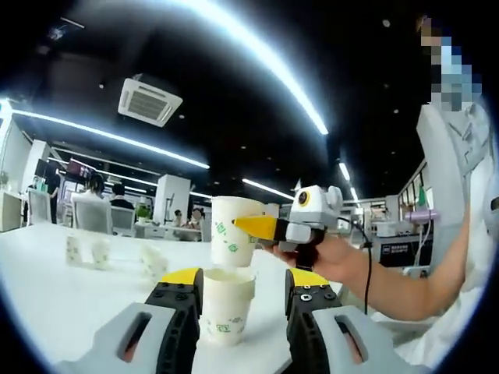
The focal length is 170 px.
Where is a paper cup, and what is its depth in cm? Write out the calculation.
Location: (232, 247)
Edge pixels: (236, 266), (238, 197)
Span in pixels = √((238 − 236)² + (266 − 197)²) = 69 px
Physical span ≈ 8.7 cm
Depth = focal length × physical span / span in pixels = 170 × 8.7 / 69 = 21.4 cm
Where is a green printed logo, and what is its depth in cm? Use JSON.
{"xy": [221, 327], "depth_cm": 15.2}
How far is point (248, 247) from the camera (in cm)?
20.3
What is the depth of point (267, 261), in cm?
78.5
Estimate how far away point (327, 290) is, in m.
0.072
